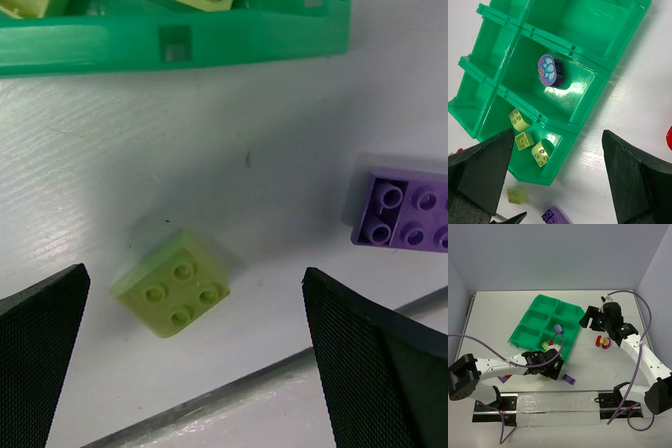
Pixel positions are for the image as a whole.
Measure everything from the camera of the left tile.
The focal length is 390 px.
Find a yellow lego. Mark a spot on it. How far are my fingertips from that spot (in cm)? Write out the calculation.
Where the fingertips would meet: at (193, 272), depth ≈ 14.9 cm
Yellow lego: at (174, 296), depth ≈ 16.9 cm
Ahead = object depth − fingertip depth = 16.9 − 14.9 = 2.0 cm
Right of the fingertips ≈ -0.9 cm
Down from the fingertips ≈ 1.3 cm
Straight-line distance = √(ahead² + right² + down²) = √(2.0² + (-0.9)² + 1.3²) = 2.5 cm
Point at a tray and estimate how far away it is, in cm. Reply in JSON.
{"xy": [91, 46], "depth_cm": 7.6}
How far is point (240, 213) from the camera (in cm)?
17.6
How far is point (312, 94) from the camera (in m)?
0.159
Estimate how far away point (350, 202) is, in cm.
17.8
